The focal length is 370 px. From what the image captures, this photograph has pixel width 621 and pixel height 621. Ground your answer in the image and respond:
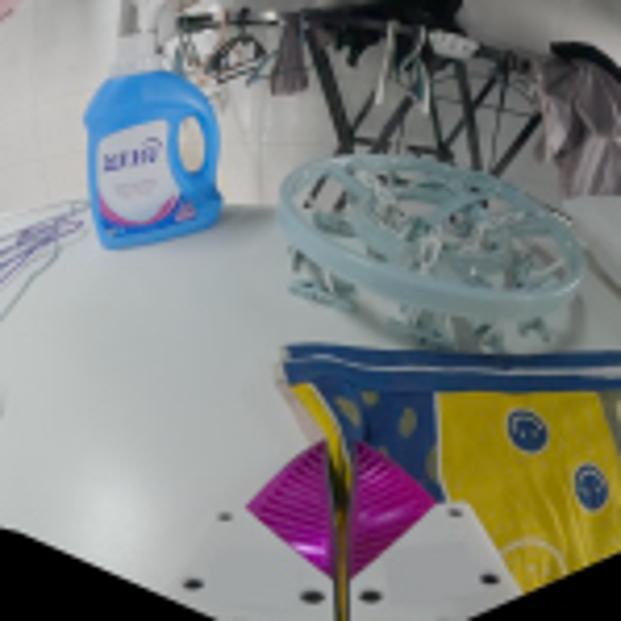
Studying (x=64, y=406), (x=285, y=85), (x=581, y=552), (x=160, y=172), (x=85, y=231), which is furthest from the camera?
(x=285, y=85)

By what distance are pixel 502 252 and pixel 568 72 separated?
0.836m

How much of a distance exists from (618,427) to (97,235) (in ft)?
1.764

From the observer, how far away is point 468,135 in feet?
2.772

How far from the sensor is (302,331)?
289 mm

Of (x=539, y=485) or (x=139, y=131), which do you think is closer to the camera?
(x=539, y=485)

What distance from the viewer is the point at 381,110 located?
4.084 feet

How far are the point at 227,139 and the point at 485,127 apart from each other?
1059 millimetres

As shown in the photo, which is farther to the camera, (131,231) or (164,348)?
(131,231)

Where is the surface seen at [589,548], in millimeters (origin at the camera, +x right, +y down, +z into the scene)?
(165, 148, 132)

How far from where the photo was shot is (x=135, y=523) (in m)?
0.160

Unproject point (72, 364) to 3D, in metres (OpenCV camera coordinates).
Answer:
(-0.189, 0.042, 0.240)

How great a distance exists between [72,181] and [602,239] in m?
1.953

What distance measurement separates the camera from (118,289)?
31.3 centimetres

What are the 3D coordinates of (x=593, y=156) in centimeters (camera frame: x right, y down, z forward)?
(77.5, -43.3, 71.0)

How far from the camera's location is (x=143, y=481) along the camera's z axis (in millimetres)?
182

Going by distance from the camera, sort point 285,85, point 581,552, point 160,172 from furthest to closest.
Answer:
point 285,85, point 160,172, point 581,552

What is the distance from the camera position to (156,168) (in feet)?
1.087

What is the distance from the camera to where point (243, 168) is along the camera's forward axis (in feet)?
4.944

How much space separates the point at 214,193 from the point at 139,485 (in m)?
0.324

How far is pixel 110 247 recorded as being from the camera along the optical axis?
0.362 metres

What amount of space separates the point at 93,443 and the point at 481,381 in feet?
0.892

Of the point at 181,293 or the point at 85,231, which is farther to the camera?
the point at 85,231
